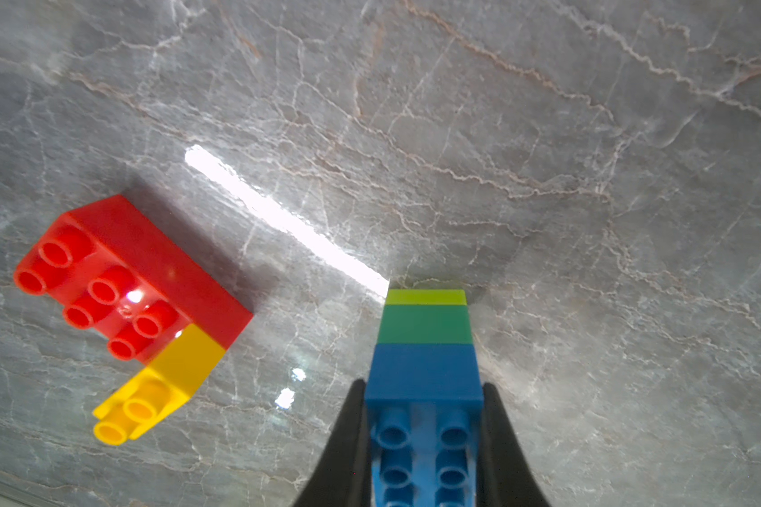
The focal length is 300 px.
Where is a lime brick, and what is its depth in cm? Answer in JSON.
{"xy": [426, 297], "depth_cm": 11.8}
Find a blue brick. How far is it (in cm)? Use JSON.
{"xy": [423, 369], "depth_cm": 8.8}
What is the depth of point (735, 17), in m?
0.090
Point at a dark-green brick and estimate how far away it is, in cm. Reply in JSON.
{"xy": [423, 325], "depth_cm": 10.4}
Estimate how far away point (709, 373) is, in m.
0.140
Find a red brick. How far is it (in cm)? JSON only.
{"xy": [123, 271], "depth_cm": 10.1}
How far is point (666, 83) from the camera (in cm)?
9.6
